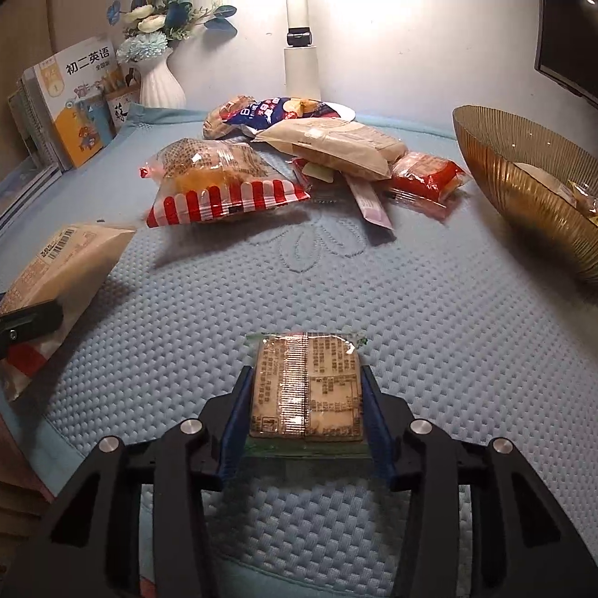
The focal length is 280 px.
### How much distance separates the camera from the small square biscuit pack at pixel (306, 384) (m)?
0.104 m

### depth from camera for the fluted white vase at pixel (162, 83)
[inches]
14.0 in

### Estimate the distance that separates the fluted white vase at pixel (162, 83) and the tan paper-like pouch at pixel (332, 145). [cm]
44.5 cm

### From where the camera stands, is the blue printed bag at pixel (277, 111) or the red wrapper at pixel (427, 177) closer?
the red wrapper

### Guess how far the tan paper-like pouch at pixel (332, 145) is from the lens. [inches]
6.8 in

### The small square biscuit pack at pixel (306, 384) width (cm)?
4.2 cm

